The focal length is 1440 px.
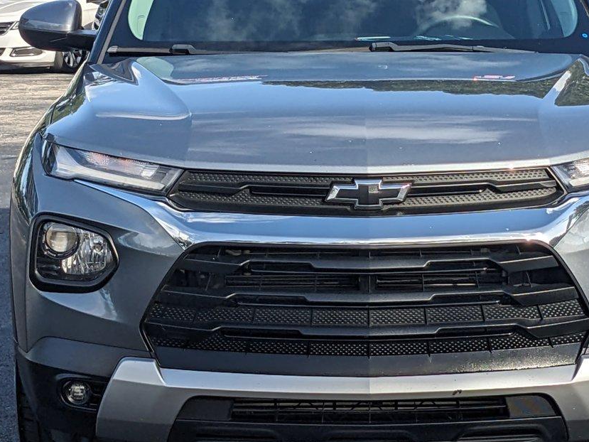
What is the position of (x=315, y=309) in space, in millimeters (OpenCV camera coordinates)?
(51, 210, 3430)

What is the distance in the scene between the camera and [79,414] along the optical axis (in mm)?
3634

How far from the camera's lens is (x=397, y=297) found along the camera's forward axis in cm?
340

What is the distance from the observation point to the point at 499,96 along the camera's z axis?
390 cm

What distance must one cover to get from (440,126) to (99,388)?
1074 mm

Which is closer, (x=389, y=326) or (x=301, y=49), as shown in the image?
(x=389, y=326)

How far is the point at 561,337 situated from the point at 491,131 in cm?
54

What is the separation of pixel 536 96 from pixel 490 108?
188mm

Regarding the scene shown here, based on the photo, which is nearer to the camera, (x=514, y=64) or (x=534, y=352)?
(x=534, y=352)

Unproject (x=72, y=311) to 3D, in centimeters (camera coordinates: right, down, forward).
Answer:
(-55, 22, 356)

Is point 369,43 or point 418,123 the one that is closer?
point 418,123

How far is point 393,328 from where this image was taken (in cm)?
342

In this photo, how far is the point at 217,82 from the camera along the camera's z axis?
13.6 ft

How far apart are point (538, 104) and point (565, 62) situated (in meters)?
0.69

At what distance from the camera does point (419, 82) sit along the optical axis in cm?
409

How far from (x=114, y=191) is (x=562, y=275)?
111 cm

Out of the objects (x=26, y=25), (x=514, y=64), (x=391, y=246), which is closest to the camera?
(x=391, y=246)

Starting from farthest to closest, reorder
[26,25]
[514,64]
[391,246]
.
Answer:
1. [26,25]
2. [514,64]
3. [391,246]

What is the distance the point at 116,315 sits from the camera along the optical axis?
3508 mm

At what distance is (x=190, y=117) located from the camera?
149 inches

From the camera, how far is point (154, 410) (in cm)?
350

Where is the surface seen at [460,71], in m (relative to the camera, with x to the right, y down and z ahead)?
(0.49, -0.44, 4.25)

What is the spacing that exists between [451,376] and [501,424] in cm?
19
